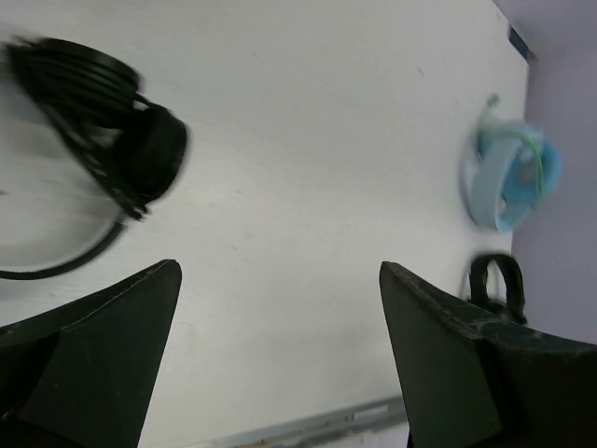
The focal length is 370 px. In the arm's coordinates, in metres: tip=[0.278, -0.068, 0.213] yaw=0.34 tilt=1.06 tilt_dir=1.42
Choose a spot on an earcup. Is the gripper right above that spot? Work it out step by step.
Earcup: pixel (147, 149)
Going straight down, the gripper lands at: (132, 246)
Gap right in the image ≈ -0.009 m (measured parallel to the ground, though from here the point appears right of the landing spot)
Gap up in the image ≈ 0.069 m
Image right, in the arm's axes = (cos(yaw), sin(yaw)) = (cos(0.34), sin(0.34)) = (0.943, 0.333)
Image up, in the arm's axes = (-sin(yaw), cos(yaw)) = (-0.333, 0.943)
Move = gap right × image right + gap up × image up = -0.009 × (0.943, 0.333) + 0.069 × (-0.333, 0.943) = (-0.031, 0.062) m
Goal = tip + move = (0.278, -0.068) + (-0.031, 0.062) = (0.247, -0.006) m
Length of the move = √((-0.031)² + 0.062²) = 0.069 m
Lined up (within 0.02 m)? 0.069 ≥ 0.02, so no
